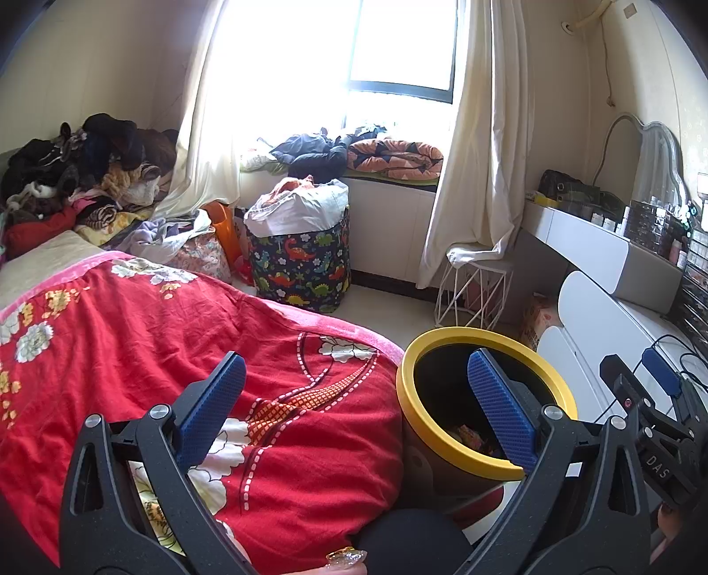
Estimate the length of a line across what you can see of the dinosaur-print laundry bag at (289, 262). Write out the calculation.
Physical size ≈ 49.2 cm
Edge pixels: (252, 265), (349, 259)
Size in pixels = √((349 − 252)² + (265 − 259)²) = 97 px
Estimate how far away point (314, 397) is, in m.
0.280
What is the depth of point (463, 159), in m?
1.105
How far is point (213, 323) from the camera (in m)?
0.355
